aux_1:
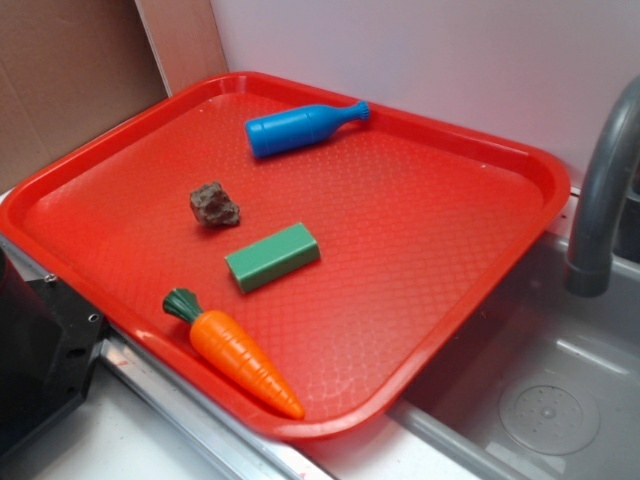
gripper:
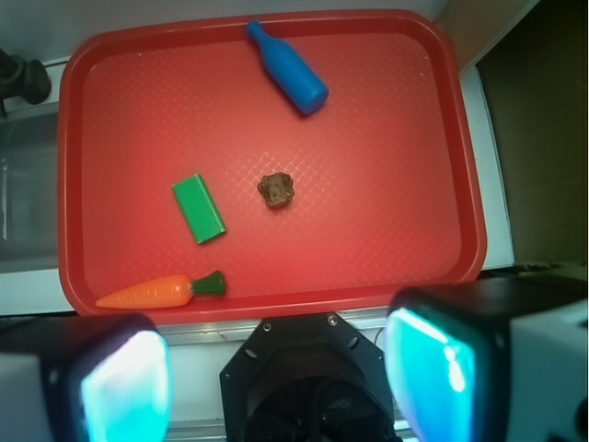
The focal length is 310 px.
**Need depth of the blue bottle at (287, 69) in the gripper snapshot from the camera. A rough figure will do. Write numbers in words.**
Thirty centimetres

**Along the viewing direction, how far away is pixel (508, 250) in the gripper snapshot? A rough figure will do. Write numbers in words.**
Thirty-two centimetres

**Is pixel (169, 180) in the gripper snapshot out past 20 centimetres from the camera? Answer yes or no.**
Yes

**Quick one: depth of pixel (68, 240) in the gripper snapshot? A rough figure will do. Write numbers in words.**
Thirty centimetres

